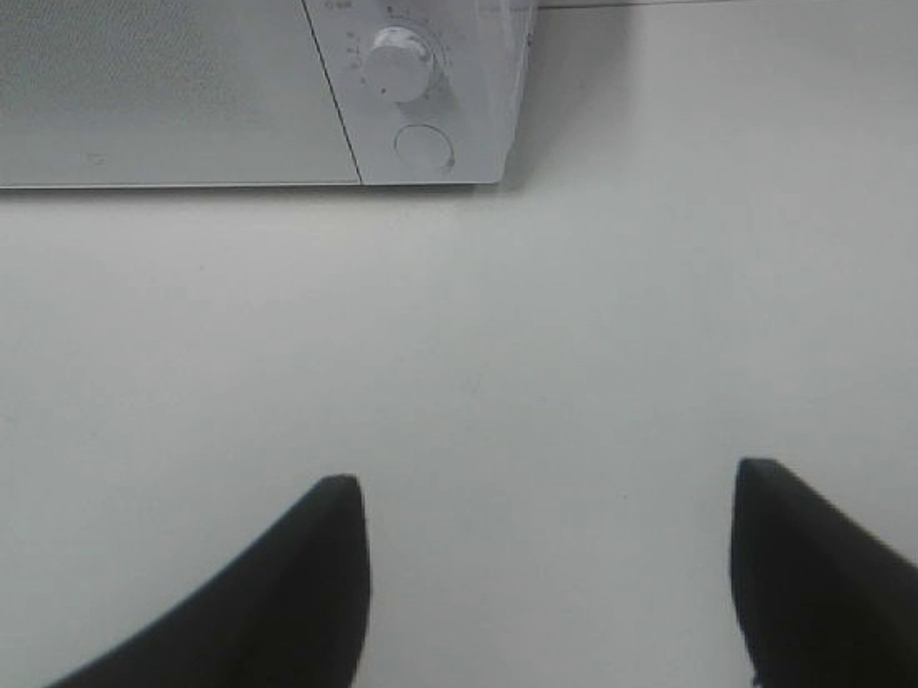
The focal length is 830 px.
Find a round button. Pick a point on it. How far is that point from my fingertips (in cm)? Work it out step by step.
Where the fingertips would meet: at (535, 527), depth ≈ 12.0 cm
Round button: at (402, 64), depth ≈ 43.8 cm
Forward = object depth - fingertip depth = 43.8 - 12.0 = 31.8 cm
Right of the fingertips ≈ -6.9 cm
Down from the fingertips ≈ -16.0 cm
Distance = √(forward² + right² + down²) = √(31.8² + (-6.9)² + (-16.0)²) = 36.3 cm
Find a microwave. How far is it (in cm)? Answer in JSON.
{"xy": [169, 64], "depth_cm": 47.0}
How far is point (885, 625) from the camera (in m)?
0.080
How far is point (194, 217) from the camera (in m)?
0.539
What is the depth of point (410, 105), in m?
0.476
